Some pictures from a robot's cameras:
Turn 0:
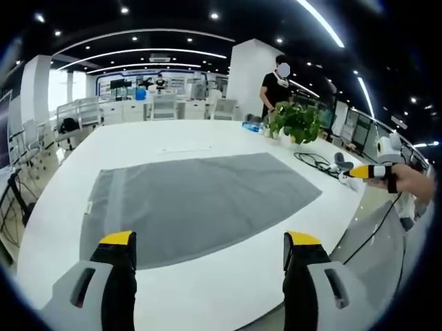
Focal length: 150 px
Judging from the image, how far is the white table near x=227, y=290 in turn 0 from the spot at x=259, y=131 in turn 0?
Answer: Straight line: 39.5 inches.
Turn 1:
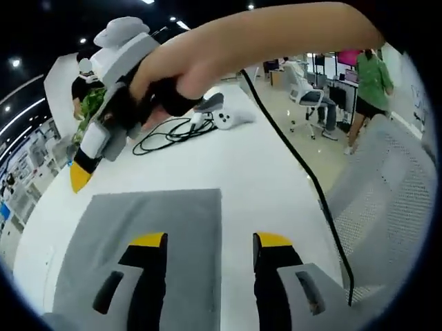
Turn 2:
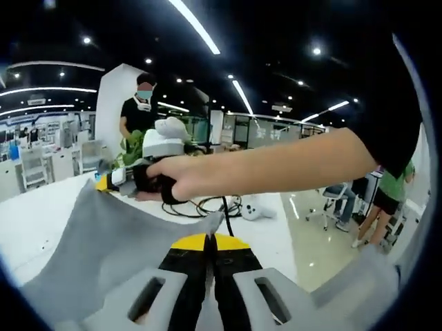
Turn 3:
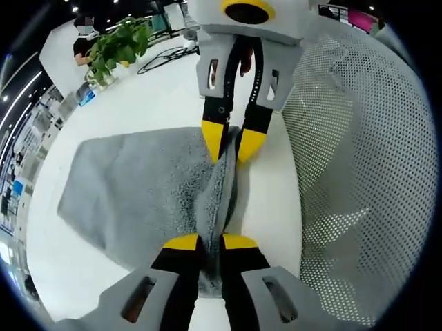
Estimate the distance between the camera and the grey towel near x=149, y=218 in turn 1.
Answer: It's 8.8 inches away.
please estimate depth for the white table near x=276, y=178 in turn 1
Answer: About 9.9 inches.
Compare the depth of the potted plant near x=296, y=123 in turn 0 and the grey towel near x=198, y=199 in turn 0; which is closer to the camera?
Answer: Looks like the grey towel.
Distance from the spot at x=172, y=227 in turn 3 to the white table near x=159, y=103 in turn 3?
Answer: I'd say 9.5 inches.
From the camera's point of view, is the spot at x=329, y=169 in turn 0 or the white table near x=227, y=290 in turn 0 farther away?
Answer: The spot at x=329, y=169 in turn 0, by depth.
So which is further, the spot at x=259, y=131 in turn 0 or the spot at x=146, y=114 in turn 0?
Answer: That's the spot at x=146, y=114 in turn 0.
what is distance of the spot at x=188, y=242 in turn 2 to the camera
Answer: That's 3.6 inches.
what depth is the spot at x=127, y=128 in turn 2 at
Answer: About 49.4 inches.
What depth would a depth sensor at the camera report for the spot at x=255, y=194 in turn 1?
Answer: Somewhere near 9.2 inches.
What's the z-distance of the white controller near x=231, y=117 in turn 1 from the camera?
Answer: About 16.9 inches from the camera.
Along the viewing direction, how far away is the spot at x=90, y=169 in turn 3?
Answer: Roughly 6.8 inches from the viewpoint.
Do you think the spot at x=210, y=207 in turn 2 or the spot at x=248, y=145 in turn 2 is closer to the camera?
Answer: The spot at x=210, y=207 in turn 2, by the look of it.
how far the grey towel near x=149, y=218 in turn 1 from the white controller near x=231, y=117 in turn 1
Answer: roughly 14.1 inches
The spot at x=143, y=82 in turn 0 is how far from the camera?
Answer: That's 183.6 inches.
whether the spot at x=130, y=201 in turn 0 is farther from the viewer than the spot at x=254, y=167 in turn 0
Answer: no
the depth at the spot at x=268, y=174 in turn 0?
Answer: Somewhere near 19.9 inches.
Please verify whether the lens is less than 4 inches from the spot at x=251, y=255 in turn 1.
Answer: no
